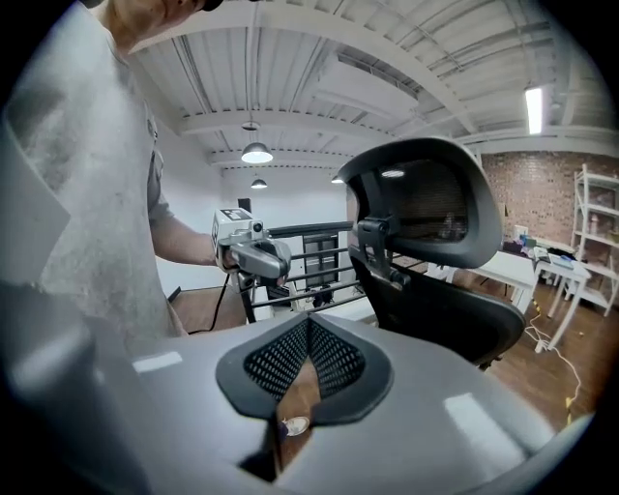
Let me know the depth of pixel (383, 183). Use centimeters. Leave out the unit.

22.1

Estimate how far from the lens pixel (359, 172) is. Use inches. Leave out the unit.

9.6

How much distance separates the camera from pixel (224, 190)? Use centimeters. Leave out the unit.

518.0

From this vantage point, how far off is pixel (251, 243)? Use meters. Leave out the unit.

0.258

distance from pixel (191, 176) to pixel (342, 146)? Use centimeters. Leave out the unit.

411.9

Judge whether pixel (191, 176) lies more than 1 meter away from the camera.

Yes.

